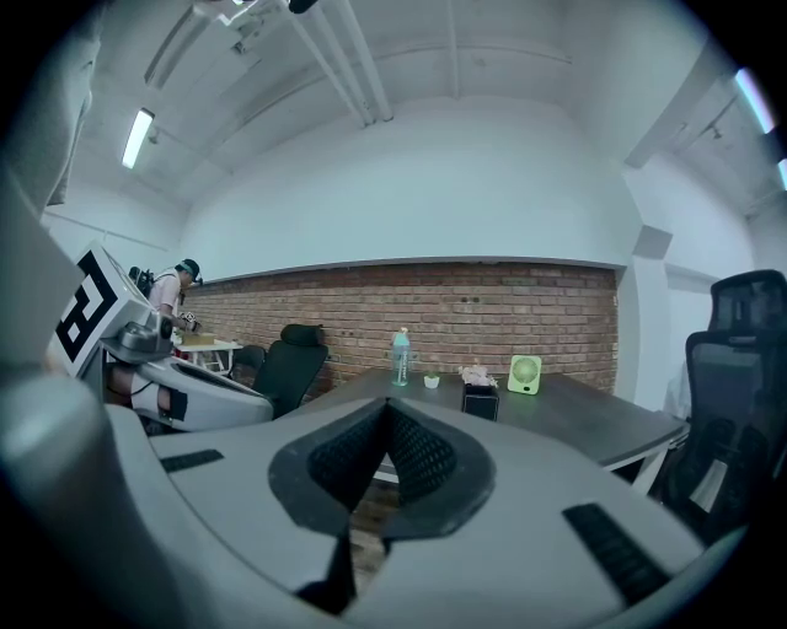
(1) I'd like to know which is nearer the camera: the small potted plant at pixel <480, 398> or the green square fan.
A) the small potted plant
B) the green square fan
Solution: A) the small potted plant
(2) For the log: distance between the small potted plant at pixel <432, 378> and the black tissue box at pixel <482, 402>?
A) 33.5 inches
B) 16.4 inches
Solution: B) 16.4 inches
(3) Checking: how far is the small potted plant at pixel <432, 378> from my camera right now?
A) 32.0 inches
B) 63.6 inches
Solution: A) 32.0 inches
